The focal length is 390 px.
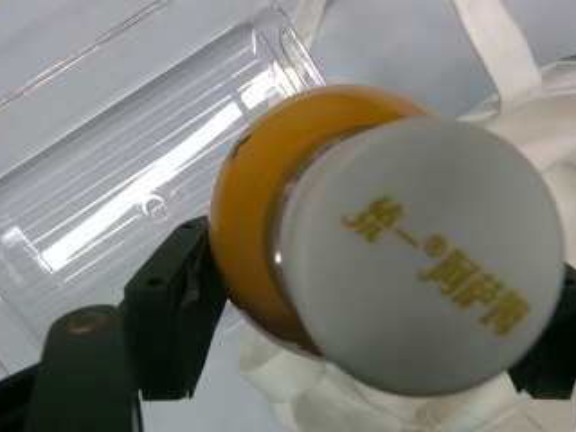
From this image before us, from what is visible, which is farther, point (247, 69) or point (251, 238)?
point (247, 69)

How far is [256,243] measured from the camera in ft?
0.250

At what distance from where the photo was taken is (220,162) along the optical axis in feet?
0.897

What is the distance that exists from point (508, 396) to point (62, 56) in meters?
0.384

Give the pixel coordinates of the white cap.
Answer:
(422, 243)

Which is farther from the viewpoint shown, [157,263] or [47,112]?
[47,112]

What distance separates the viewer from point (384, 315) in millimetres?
48

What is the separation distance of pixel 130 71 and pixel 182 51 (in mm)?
37

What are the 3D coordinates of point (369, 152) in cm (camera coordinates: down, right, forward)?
(-0.8, 1.0, 4.8)

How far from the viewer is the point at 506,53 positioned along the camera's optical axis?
0.632ft

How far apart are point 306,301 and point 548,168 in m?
0.229

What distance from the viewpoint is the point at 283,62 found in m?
0.268

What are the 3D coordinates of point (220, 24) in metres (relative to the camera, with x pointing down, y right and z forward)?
(-0.128, -0.045, 0.262)

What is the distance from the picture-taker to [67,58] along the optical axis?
0.257 m

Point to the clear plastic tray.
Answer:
[103, 198]

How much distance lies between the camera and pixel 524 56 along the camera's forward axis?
0.192m

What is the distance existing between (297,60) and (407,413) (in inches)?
10.23

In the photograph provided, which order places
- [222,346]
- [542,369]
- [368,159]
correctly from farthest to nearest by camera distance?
[222,346] > [542,369] > [368,159]

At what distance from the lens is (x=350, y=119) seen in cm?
7.5
